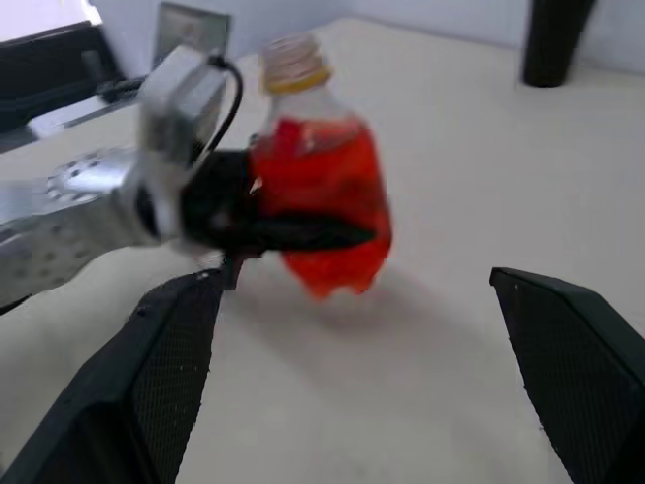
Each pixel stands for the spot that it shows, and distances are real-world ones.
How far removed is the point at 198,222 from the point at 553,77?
1.776 feet

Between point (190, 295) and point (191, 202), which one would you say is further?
point (191, 202)

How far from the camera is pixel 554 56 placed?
1.702 ft

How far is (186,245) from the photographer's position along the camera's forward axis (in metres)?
0.241

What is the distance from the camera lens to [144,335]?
6.7 cm

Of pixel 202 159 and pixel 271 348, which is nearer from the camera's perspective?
pixel 202 159

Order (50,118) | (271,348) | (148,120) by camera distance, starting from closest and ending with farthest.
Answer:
(148,120)
(271,348)
(50,118)

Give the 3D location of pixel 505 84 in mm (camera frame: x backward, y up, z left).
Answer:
(-569, 225, -269)

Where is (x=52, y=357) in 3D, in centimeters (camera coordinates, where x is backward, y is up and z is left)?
(-31.3, -9.3, 21.0)

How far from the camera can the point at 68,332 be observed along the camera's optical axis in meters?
0.328

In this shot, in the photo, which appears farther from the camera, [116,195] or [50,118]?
[50,118]

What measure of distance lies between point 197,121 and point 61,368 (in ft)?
0.784

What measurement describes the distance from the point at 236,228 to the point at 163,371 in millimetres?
158

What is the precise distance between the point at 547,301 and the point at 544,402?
2.1 centimetres

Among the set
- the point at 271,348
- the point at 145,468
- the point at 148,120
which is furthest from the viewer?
the point at 271,348

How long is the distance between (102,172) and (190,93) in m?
0.098

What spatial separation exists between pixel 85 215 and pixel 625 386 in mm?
262

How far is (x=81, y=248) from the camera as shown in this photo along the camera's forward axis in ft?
0.825

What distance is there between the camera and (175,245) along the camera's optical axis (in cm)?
25.4

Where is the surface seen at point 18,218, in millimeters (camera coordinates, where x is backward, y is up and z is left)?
(-232, 13, 176)

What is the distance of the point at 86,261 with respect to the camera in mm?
262

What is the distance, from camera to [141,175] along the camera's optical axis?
0.235 m

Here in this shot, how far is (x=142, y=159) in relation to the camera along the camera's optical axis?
21.8cm
